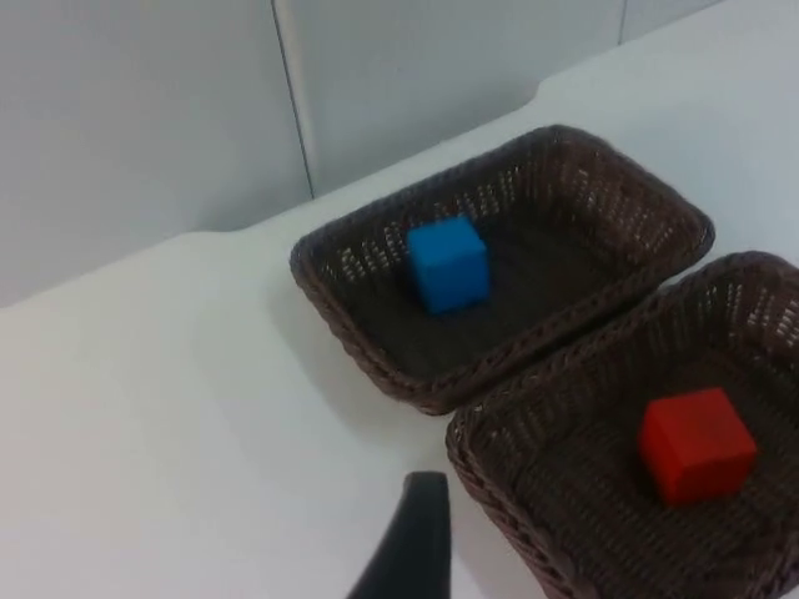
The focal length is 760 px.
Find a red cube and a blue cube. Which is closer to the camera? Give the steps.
Red cube: pixel (697, 449), depth ≈ 46.5 cm
Blue cube: pixel (447, 250), depth ≈ 58.4 cm
Comparison: 46.5 < 58.4
Answer: red cube
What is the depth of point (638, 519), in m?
0.490
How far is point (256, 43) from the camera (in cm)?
64.8
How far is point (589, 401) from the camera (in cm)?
53.8
